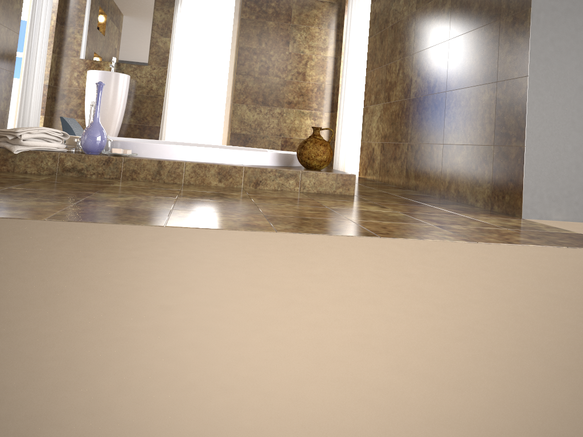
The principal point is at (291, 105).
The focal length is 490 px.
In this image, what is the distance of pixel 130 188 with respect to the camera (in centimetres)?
234

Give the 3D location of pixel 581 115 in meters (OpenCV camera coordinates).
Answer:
(1.49, 0.05, 2.53)

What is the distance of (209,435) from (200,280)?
495mm

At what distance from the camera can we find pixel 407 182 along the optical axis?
3803 millimetres

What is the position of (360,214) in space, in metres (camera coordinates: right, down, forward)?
(0.29, 0.46, 2.08)

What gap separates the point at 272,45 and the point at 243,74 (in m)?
0.52

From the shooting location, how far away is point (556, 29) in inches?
99.8

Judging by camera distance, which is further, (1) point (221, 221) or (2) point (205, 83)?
(2) point (205, 83)

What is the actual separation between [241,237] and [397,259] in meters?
0.43

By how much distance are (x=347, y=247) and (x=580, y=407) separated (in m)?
0.82

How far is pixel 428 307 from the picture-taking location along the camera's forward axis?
88cm

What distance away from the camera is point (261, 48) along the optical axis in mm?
6138

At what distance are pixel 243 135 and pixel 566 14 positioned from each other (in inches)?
162

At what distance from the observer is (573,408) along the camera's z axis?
555 mm

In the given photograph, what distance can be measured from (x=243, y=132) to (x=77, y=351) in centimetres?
544

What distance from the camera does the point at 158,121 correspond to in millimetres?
5861

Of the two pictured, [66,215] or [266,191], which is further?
[266,191]

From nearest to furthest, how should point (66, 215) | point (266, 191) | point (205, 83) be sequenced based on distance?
point (66, 215), point (266, 191), point (205, 83)

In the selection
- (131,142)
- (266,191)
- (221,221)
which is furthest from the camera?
(131,142)

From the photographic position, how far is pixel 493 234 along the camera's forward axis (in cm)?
181

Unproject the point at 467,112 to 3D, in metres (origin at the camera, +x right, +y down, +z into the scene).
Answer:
(1.09, 0.04, 3.03)

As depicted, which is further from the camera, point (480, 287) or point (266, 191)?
point (266, 191)

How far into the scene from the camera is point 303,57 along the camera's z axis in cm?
623
